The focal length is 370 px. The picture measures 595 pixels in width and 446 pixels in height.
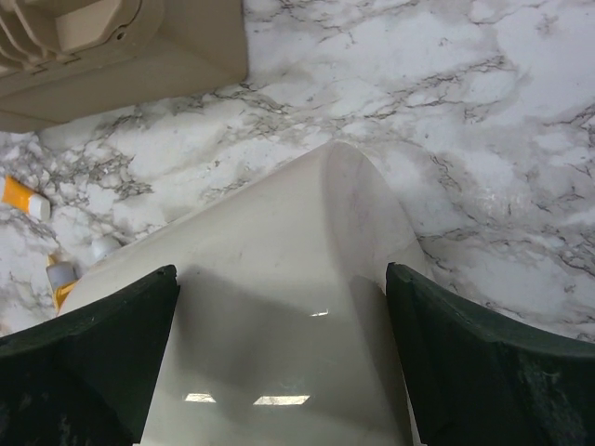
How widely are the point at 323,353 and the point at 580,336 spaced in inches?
11.00

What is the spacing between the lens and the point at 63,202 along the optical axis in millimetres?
535

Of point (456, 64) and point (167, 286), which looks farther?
point (456, 64)

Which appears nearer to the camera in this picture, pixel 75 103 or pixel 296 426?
pixel 296 426

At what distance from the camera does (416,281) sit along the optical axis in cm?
11.9

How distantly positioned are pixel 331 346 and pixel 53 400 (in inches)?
3.19

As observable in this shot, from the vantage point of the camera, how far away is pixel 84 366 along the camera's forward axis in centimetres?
8.0

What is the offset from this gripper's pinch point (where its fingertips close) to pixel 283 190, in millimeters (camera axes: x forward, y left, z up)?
(8, 2, 35)

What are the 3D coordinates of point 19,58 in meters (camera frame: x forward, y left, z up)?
(0.260, 0.203, 0.121)

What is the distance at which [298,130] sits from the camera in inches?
15.09

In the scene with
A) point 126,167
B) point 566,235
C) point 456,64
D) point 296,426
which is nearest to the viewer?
point 296,426

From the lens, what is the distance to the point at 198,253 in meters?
0.16

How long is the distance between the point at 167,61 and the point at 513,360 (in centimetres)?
34.6

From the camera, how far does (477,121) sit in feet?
1.04

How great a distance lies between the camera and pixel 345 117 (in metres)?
0.36

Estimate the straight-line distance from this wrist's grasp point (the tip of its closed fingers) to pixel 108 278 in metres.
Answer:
0.10

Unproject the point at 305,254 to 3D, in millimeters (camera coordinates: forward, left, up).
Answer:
(138, -2, -11)

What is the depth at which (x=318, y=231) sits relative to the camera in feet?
0.47

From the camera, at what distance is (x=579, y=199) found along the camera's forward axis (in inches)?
11.38

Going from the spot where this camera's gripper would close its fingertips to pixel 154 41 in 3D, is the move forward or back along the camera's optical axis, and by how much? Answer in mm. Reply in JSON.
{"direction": "forward", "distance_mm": 130}

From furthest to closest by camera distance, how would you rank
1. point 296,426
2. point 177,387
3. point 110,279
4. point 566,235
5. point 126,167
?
point 126,167, point 566,235, point 110,279, point 177,387, point 296,426

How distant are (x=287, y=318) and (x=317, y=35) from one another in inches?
13.07

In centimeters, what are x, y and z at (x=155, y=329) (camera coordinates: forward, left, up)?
(11.9, 4.7, -3.4)

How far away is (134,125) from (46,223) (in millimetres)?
227

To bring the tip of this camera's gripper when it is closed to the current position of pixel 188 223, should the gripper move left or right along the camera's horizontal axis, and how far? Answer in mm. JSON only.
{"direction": "left", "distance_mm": 49}

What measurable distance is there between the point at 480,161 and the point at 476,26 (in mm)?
118

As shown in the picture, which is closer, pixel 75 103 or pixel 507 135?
pixel 507 135
